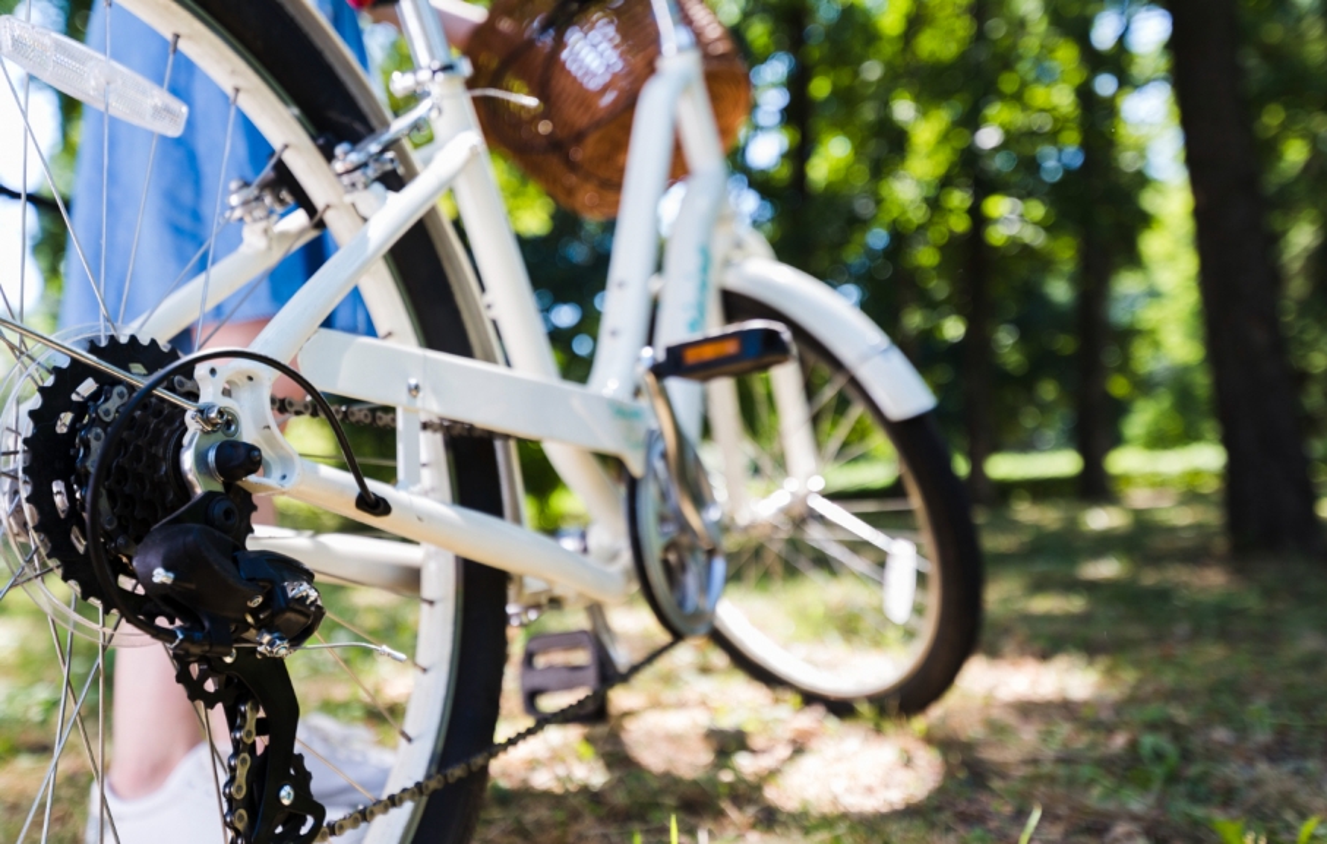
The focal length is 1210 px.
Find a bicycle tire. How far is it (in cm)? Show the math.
Position in the image: (947, 553)
Edges: (792, 316), (918, 711)
Size in the image = √((918 - 792)² + (711 - 316)²) = 415 px
True size ≈ 53.1 cm
Depth = focal length · true size / size in the image = 1210 · 53.1 / 415 = 154.8 cm
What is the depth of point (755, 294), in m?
1.63
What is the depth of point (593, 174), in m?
1.71
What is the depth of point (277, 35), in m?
1.04
